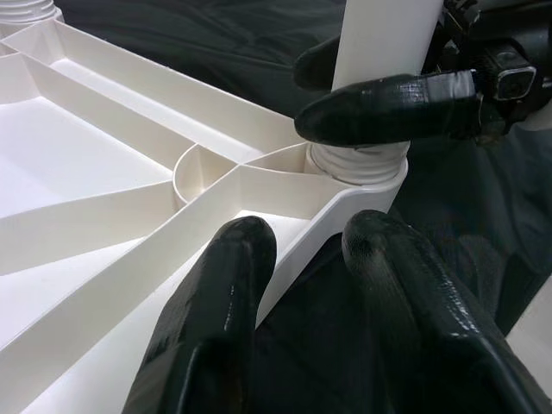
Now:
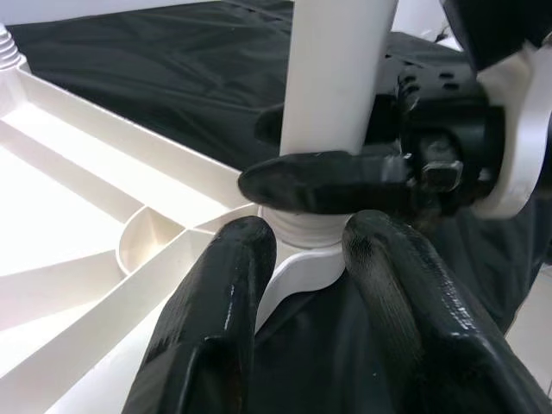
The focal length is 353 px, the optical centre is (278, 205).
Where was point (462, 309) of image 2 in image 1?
on the gripper
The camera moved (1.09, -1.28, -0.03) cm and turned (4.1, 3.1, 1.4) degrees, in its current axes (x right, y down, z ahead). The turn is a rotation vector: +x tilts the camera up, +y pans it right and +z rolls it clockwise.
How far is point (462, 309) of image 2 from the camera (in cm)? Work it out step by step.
In image 1: it moves with the camera, so can't triangulate
Estimated depth ≈ 5.8 cm
